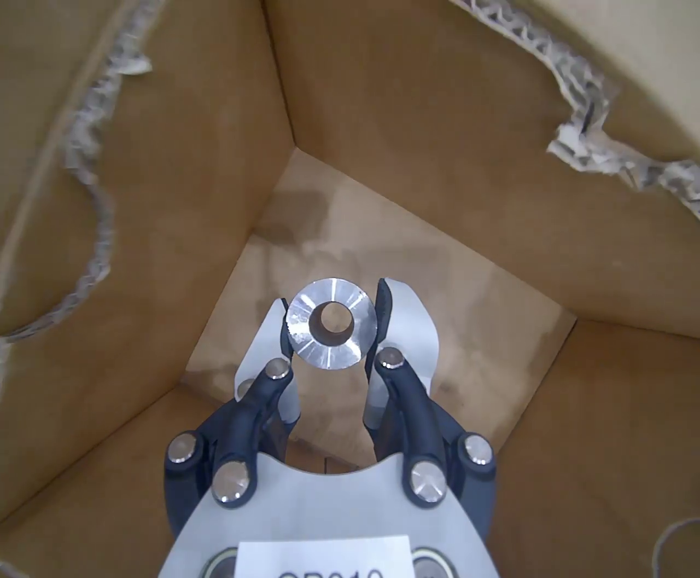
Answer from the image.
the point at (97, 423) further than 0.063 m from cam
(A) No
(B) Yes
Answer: (B)
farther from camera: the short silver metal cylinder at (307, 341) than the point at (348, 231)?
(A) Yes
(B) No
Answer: (B)
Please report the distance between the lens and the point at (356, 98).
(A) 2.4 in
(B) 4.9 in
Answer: (B)
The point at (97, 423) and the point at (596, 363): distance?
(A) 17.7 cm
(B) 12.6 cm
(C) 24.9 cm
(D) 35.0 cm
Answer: (D)
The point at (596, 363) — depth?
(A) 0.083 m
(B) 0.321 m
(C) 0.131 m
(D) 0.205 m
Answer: (D)
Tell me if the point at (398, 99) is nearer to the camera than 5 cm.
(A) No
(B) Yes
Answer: (A)
